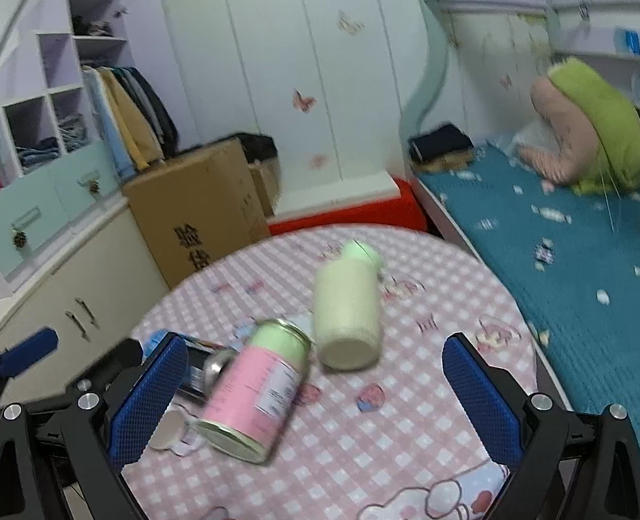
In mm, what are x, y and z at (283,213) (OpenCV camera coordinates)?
(-182, -232, 1560)

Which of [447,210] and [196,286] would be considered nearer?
[196,286]

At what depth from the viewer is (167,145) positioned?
146.1 centimetres

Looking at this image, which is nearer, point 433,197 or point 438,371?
point 438,371

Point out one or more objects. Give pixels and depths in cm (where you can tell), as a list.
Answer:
- pale green bottle (347, 311): 30.1 cm
- teal mattress (584, 283)

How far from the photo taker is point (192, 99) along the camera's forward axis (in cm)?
151.6

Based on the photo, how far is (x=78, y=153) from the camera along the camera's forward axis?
92.3cm

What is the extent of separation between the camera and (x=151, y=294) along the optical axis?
1.19 metres

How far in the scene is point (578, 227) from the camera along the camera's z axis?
823 millimetres

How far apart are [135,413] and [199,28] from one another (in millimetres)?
1896

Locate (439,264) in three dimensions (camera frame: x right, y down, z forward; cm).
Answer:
(17.2, 0.7, 43.1)

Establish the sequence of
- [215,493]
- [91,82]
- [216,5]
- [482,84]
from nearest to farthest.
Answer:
[215,493] → [91,82] → [216,5] → [482,84]

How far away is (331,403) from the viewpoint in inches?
11.41

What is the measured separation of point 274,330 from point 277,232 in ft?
4.07

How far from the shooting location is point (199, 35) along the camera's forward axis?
51.78 inches

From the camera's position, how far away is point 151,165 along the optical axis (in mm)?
1260

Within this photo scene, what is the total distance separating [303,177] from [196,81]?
854 mm

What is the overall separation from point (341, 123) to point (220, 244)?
0.96 metres
